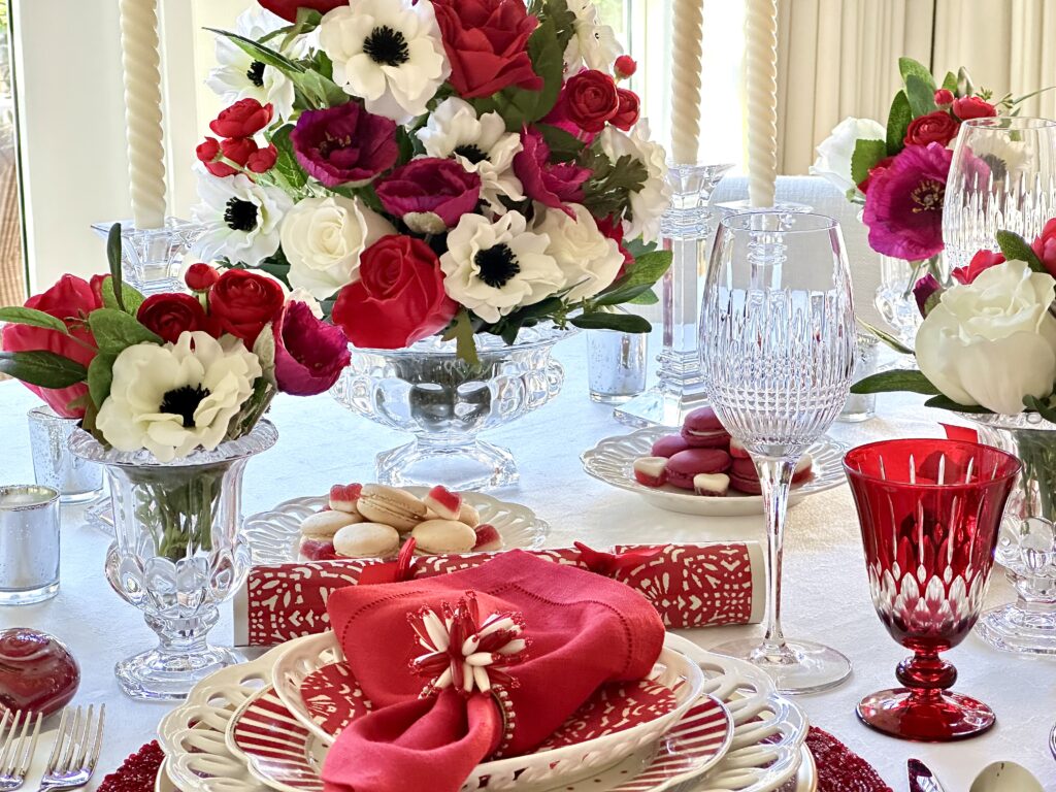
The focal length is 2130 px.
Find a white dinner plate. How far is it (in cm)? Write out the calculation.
Pixel: (688, 502)
Edge pixels: (584, 469), (839, 484)
Span in the image = √((839 - 584)² + (484 - 469)²) = 255 px
Real span ≈ 16.9 cm
Distance from the camera = focal length · real span / span in the image = 2130 · 16.9 / 255 = 141.2 cm
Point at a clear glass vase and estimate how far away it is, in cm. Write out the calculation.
Pixel: (176, 554)
Edge pixels: (170, 697), (183, 458)
Span in the image = √((183 - 170)² + (697 - 458)²) = 239 px
Real span ≈ 12.4 cm
Distance from the camera = focal length · real span / span in the image = 2130 · 12.4 / 239 = 110.5 cm
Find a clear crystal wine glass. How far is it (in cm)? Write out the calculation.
Pixel: (781, 385)
Edge pixels: (772, 211), (789, 689)
Span in the image = √((789 - 772)² + (689 - 211)²) = 478 px
Real span ≈ 24.5 cm
Distance from the camera = focal length · real span / span in the image = 2130 · 24.5 / 478 = 109.2 cm
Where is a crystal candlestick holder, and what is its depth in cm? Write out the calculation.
Pixel: (679, 299)
Edge pixels: (662, 424), (698, 166)
Span in the image = √((698 - 662)² + (424 - 166)²) = 260 px
Real span ≈ 19.5 cm
Distance from the camera = focal length · real span / span in the image = 2130 · 19.5 / 260 = 159.8 cm
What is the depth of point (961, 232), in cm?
129.8
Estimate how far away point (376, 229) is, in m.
1.268
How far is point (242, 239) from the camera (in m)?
1.312
